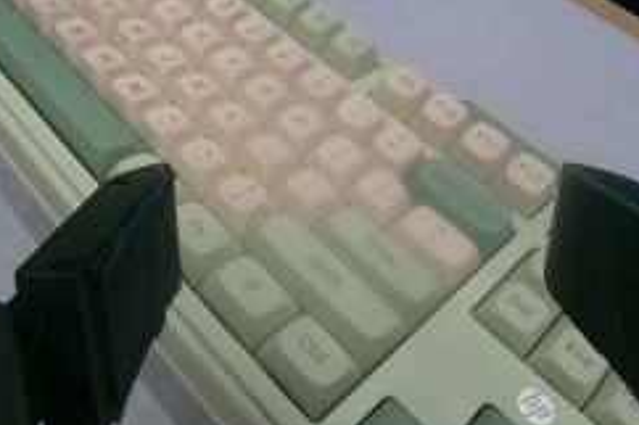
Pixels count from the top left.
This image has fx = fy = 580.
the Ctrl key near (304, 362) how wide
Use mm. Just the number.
21
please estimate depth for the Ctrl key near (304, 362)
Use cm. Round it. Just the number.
14
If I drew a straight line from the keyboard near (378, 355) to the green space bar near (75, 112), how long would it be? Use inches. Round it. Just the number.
5
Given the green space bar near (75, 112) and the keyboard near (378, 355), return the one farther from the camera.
green space bar
